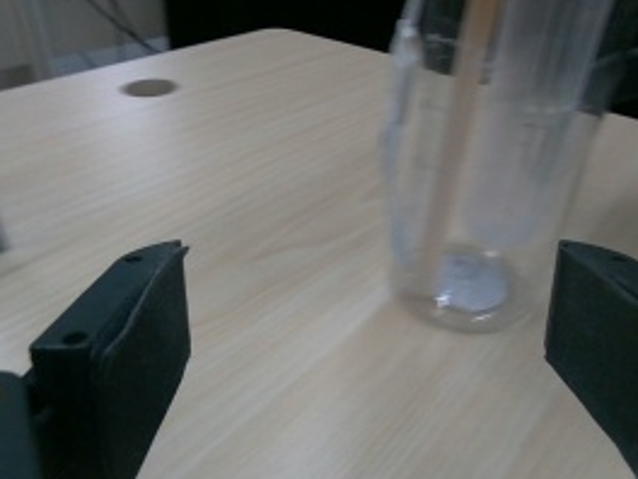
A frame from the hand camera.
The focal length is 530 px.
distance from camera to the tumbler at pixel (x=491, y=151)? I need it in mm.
189 millimeters
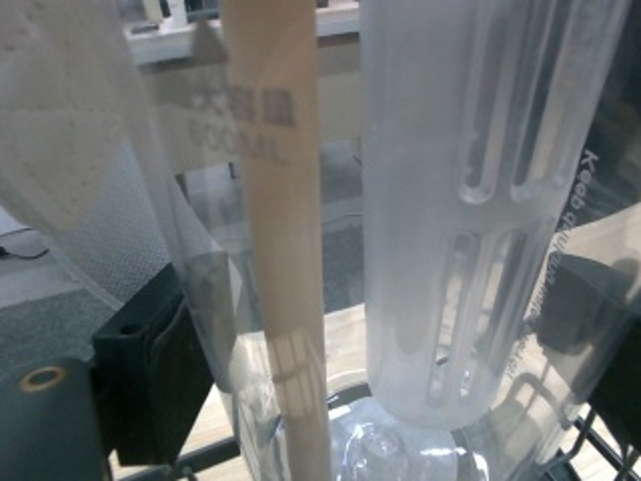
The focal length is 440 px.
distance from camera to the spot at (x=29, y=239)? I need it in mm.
1742 millimeters
